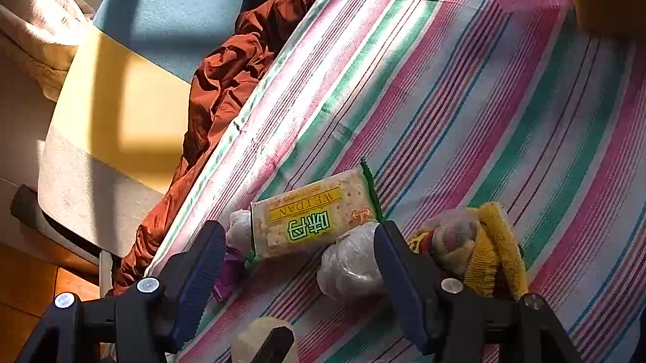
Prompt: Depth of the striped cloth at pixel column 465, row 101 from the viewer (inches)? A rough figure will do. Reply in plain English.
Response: Measured from the camera, the striped cloth at pixel column 465, row 101 is 8 in away.

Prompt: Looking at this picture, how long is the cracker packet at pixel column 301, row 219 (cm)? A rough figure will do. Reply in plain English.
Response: The maximum extent of the cracker packet at pixel column 301, row 219 is roughly 10 cm.

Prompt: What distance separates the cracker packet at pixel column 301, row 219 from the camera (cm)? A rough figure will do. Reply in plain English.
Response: Seen from the camera, the cracker packet at pixel column 301, row 219 lies at a depth of 22 cm.

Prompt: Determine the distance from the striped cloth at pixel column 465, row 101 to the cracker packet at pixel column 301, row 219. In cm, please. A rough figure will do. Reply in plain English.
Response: The distance separating the striped cloth at pixel column 465, row 101 and the cracker packet at pixel column 301, row 219 is roughly 15 cm.

